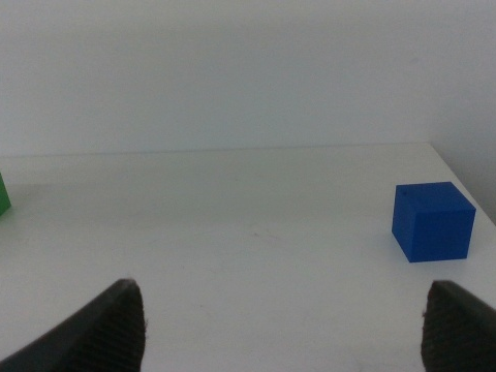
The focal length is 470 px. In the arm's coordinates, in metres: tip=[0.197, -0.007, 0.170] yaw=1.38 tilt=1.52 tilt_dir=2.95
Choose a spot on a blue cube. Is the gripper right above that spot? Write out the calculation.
Blue cube: pixel (434, 219)
Spot straight below the gripper: below the image
Offset right in the image ≈ 0.130 m
Offset up in the image ≈ 0.243 m
Image right, in the arm's axes = (cos(yaw), sin(yaw)) = (cos(1.38), sin(1.38)) = (0.190, 0.982)
Image up, in the arm's axes = (-sin(yaw), cos(yaw)) = (-0.982, 0.190)
Move = offset right · image right + offset up · image up = 0.130 · (0.190, 0.982) + 0.243 · (-0.982, 0.190) = (-0.214, 0.174) m
Target = tip + move = (0.197, -0.007) + (-0.214, 0.174) = (-0.017, 0.167) m
Length of the move = √((-0.214)² + 0.174²) = 0.276 m
Lined up (within 0.02 m)? 0.276 ≥ 0.02, so no
